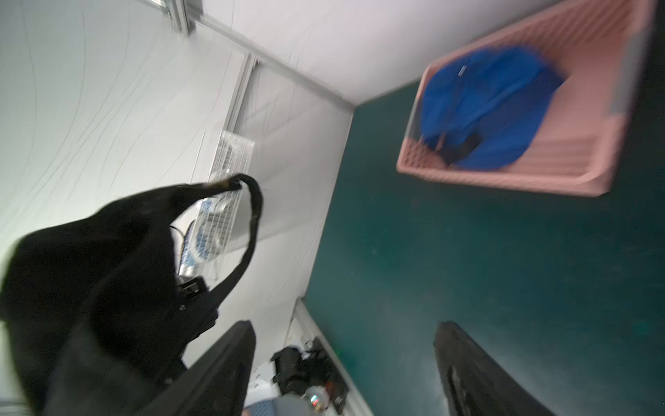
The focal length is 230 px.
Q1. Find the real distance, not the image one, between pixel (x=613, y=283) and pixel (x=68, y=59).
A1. Somewhere around 104.8 centimeters.

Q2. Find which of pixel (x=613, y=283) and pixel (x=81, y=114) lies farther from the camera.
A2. Pixel (x=81, y=114) is further away.

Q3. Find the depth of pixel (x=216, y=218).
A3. Close to 61.3 centimeters.

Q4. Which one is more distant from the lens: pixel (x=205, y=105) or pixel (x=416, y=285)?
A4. Pixel (x=205, y=105) is the more distant one.

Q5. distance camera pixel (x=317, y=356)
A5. About 64.8 centimeters.

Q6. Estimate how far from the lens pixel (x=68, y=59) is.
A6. 54.0 centimeters.

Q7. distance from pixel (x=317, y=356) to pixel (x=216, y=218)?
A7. Somewhere around 44.5 centimeters.

